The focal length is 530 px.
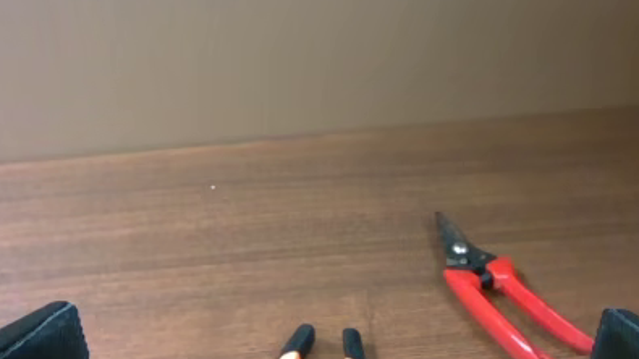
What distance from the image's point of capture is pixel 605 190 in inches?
19.27

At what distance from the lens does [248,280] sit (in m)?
0.41

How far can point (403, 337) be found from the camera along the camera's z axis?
352 mm

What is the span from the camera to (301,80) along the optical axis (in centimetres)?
61.0

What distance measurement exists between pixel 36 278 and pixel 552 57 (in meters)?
0.59

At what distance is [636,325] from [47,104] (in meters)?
0.64

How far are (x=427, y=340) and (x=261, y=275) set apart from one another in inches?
5.45

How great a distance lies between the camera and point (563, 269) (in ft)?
1.30

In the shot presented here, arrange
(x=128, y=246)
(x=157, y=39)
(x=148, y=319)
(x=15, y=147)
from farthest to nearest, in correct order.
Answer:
1. (x=15, y=147)
2. (x=157, y=39)
3. (x=128, y=246)
4. (x=148, y=319)

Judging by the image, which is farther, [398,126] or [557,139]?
[398,126]

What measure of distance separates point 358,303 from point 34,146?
0.45 meters

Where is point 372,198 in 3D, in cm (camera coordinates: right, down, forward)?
(5.2, 1.7, 50.6)

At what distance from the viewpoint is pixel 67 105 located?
60.3 cm

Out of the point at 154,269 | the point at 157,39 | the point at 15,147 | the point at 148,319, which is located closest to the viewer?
the point at 148,319

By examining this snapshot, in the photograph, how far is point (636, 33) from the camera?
24.19 inches

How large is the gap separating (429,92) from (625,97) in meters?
0.26

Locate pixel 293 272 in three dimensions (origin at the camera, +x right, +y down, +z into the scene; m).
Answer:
(-0.020, 0.072, 0.417)

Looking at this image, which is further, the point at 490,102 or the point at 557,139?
the point at 490,102

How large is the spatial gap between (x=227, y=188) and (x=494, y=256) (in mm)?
271

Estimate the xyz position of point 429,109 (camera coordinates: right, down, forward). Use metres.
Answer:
(0.137, -0.088, 0.642)

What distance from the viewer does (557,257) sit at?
1.344 feet

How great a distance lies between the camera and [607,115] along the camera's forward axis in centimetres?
63.8
